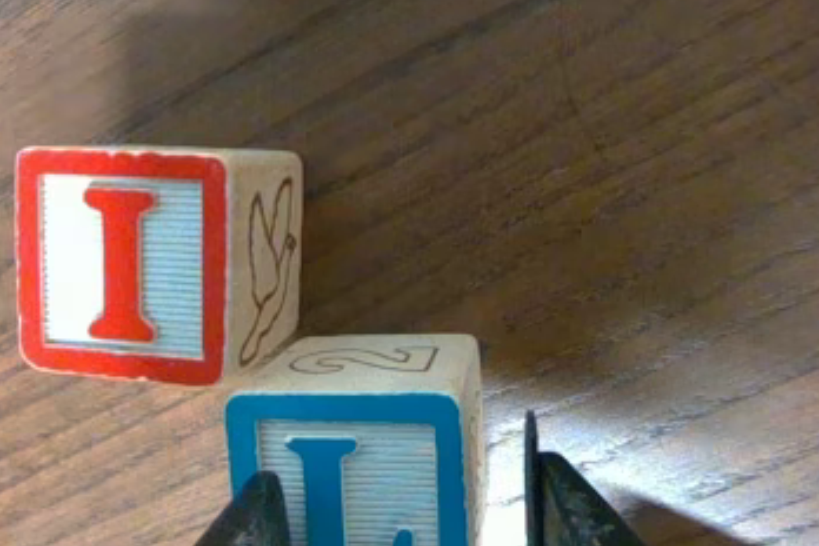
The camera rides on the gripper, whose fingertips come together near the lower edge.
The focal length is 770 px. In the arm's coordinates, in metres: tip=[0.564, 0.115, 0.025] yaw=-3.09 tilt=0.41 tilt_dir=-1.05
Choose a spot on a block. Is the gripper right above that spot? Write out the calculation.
Block: at (354, 417)
Going straight down, the gripper lands at: (384, 531)
Error right in the picture ≈ -0.003 m
Error up in the picture ≈ 0.015 m
Picture right, in the arm's axes = (cos(yaw), sin(yaw)) = (cos(-3.09), sin(-3.09)) = (-0.999, -0.052)
Picture up, in the arm's axes = (-sin(yaw), cos(yaw)) = (0.052, -0.999)
Move = error right * picture right + error up * picture up = -0.003 * (-0.999, -0.052) + 0.015 * (0.052, -0.999) = (0.004, -0.015) m
Goal = tip + move = (0.564, 0.115) + (0.004, -0.015) = (0.568, 0.100) m
Distance to move = sqrt(0.004^2 + (-0.015)^2) = 0.016 m
Lined up (within 0.02 m)? 0.016 < 0.02, so yes
